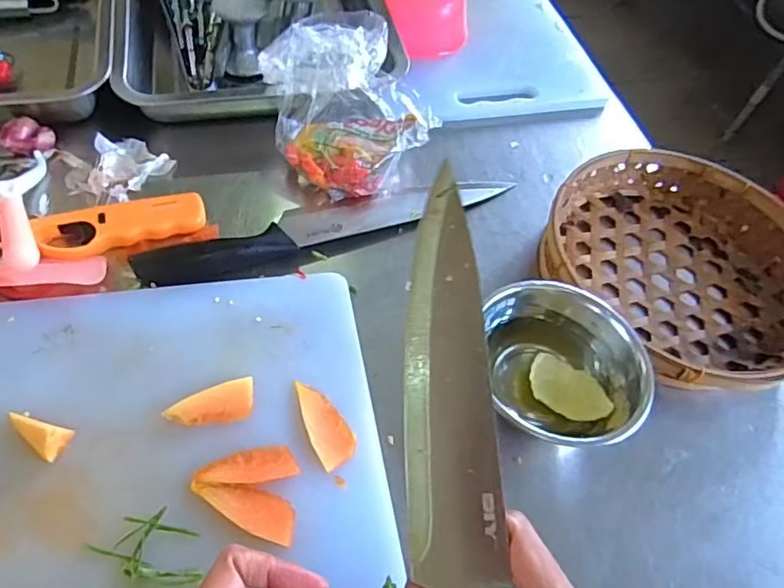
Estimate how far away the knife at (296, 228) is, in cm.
45.8
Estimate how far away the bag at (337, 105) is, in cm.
48.3
